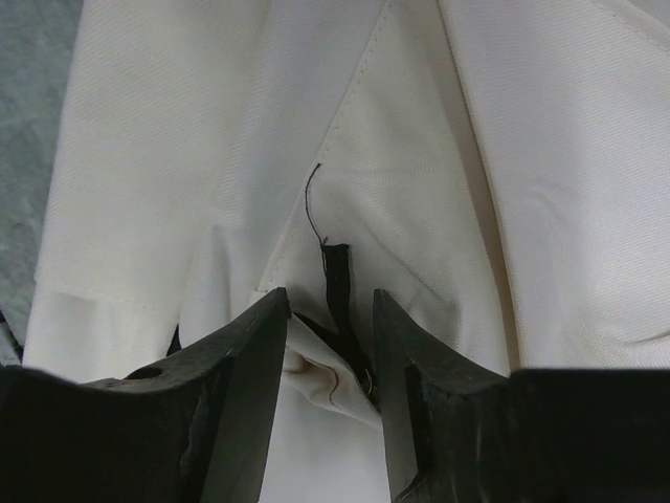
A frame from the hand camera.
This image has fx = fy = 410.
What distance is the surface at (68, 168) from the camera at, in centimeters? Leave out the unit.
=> 13.7
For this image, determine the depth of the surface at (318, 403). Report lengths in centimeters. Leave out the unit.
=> 16.0
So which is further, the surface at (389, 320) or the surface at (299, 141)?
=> surface at (299, 141)
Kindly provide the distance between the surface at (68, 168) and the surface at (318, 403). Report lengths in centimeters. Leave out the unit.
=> 12.3
